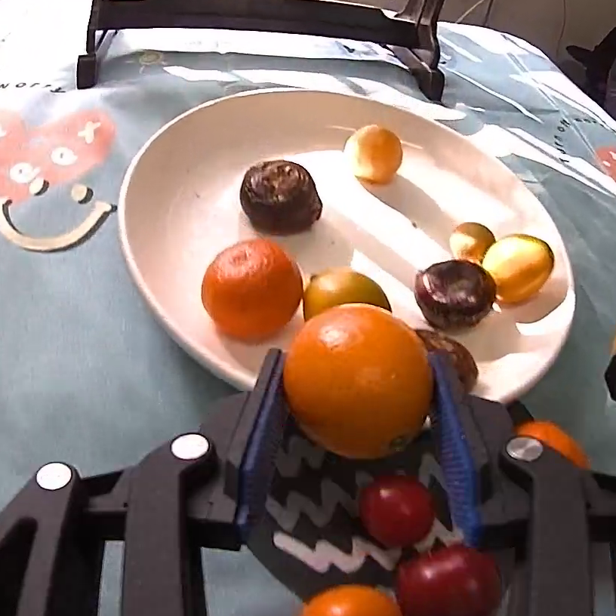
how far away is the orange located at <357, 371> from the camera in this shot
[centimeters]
Roughly 9.9 centimeters.
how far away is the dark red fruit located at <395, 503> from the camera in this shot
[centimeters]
Roughly 15.2 centimeters.
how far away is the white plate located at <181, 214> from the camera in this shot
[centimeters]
Roughly 24.4 centimeters.
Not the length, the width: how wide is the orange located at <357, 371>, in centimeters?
Around 3.5 centimeters, I'd say.
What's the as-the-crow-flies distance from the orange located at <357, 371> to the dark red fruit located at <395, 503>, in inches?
I get 3.5 inches.
